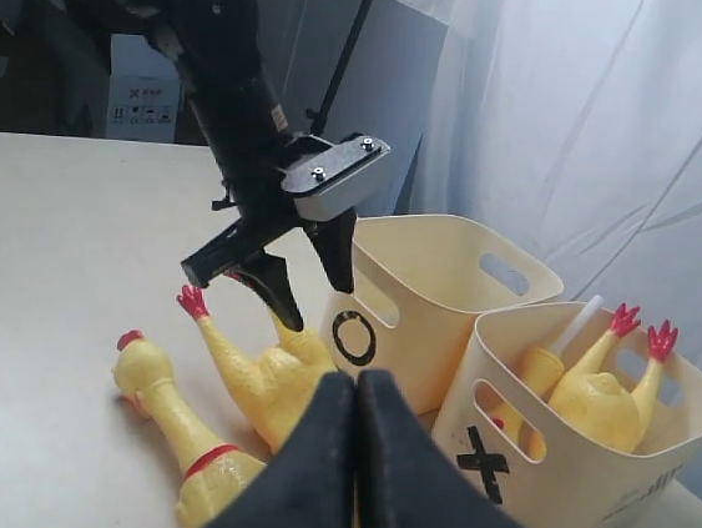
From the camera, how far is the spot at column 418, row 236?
Around 74.7 centimeters

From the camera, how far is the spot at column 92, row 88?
Around 170.8 centimeters

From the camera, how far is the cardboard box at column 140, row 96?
Around 169.8 centimeters

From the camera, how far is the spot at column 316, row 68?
Around 175.6 centimeters

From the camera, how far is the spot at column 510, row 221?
Around 102.8 centimeters

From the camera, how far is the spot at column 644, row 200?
Around 83.8 centimeters

